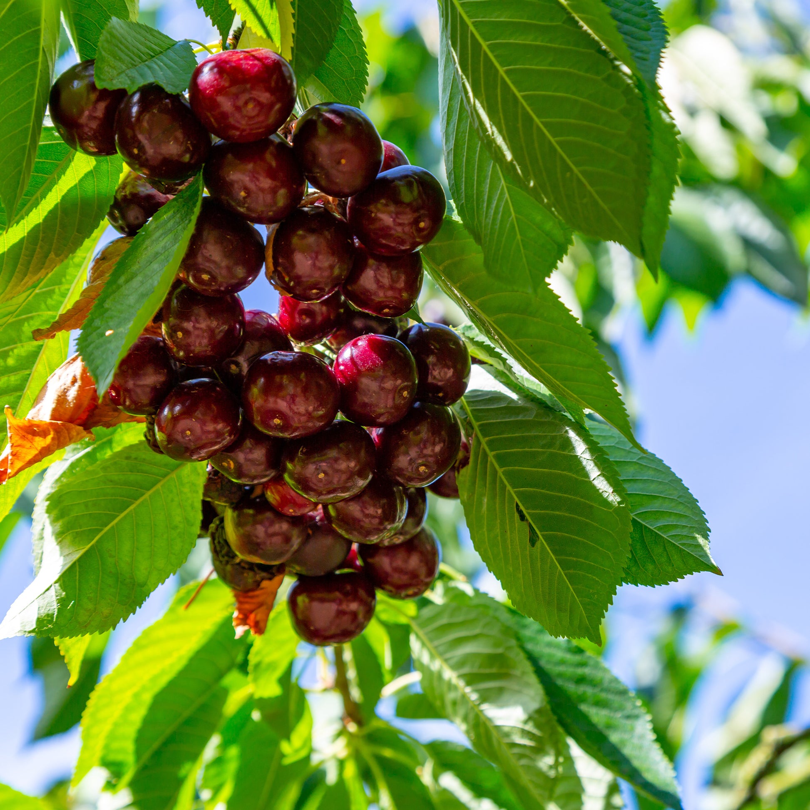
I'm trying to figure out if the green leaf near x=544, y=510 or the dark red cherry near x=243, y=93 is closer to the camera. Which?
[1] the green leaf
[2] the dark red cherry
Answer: 2
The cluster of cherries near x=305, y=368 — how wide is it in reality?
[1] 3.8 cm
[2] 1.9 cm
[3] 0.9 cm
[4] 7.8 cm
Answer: 4
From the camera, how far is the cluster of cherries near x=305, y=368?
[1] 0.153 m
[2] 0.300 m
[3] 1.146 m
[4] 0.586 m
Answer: 2
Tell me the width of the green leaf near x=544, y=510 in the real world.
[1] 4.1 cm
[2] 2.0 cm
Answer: 1
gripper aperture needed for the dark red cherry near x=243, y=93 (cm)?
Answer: 2.4 cm
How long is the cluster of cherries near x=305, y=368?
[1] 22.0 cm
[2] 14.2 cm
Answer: 2
